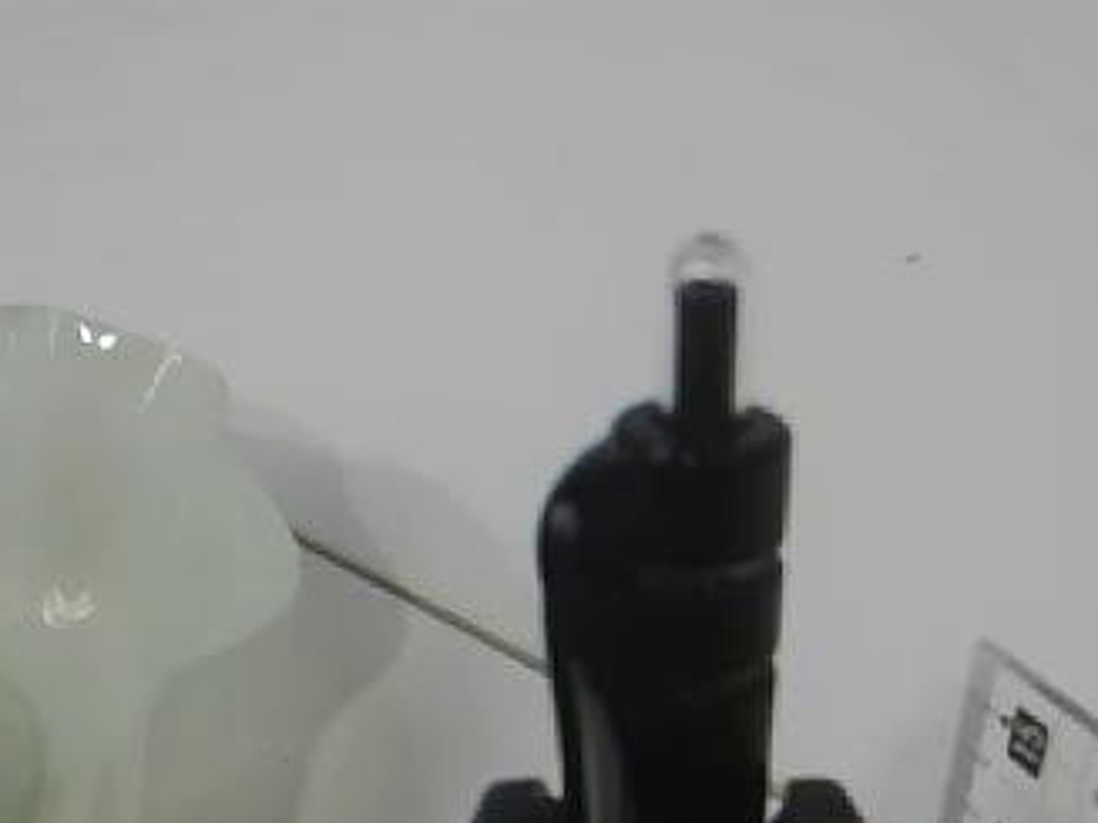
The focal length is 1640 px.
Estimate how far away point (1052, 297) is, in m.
0.434
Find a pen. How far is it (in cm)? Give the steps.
Location: (659, 532)
Opposite edges: (564, 789), (762, 800)
Size in the image = √((762 − 564)² + (800 − 789)²) = 198 px
Real size ≈ 1.3 cm
Distance from the camera = focal length × real size ÷ size in the image = 1640 × 1.3 ÷ 198 = 10.8 cm
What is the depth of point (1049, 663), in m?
0.337
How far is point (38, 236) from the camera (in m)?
0.528
